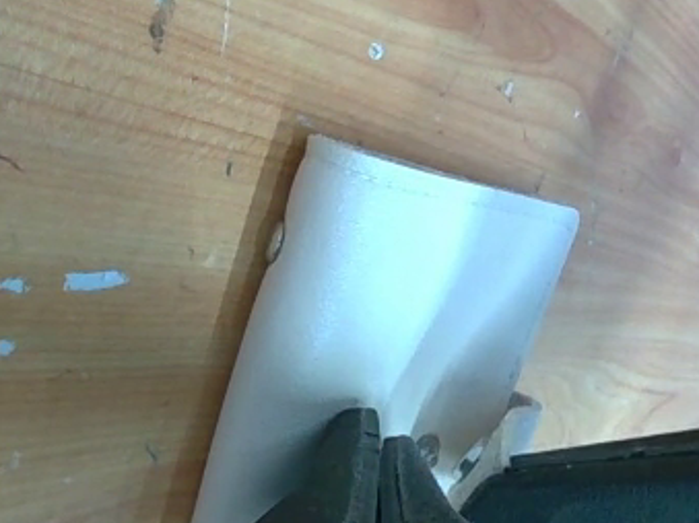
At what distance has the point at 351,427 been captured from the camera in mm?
141

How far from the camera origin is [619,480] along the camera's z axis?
0.138 m

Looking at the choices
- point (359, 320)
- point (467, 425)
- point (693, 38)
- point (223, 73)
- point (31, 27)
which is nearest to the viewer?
point (31, 27)

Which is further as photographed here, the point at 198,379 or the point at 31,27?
the point at 198,379

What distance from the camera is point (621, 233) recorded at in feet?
0.753

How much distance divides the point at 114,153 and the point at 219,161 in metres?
0.016

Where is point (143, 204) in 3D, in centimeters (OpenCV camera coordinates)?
(-2.5, -0.7, 11.3)

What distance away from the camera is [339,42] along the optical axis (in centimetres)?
12.9

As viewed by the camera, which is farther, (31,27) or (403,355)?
(403,355)

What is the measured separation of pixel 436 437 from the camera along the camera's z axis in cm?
16.6

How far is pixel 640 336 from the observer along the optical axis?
10.61 inches

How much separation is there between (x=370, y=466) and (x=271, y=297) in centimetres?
2.8

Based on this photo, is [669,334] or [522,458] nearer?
[522,458]

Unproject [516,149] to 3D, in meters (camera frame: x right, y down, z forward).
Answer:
(0.033, -0.022, 0.175)

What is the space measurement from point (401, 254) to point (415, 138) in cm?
2.2

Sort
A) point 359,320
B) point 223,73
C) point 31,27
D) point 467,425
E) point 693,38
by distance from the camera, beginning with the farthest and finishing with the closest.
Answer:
point 693,38, point 467,425, point 359,320, point 223,73, point 31,27

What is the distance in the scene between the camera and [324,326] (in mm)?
134

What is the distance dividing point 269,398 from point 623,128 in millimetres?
119

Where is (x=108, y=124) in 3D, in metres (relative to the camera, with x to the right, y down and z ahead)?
(-0.028, -0.016, 0.105)

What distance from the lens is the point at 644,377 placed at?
287 millimetres

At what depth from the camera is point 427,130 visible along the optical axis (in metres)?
0.152

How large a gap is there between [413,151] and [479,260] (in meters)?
0.022

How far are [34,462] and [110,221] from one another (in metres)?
0.033
